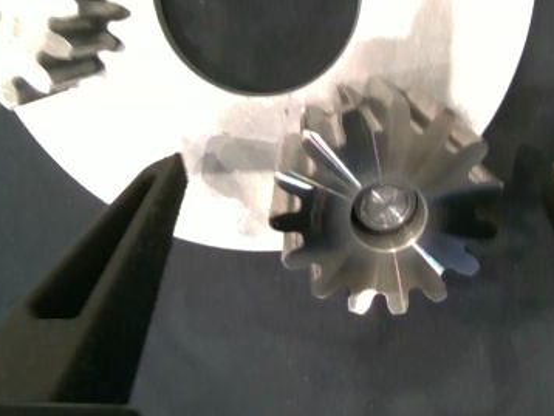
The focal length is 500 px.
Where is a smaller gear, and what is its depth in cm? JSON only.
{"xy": [387, 189], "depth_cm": 11.5}
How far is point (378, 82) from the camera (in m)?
0.131
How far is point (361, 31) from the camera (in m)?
0.128
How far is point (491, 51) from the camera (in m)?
0.130
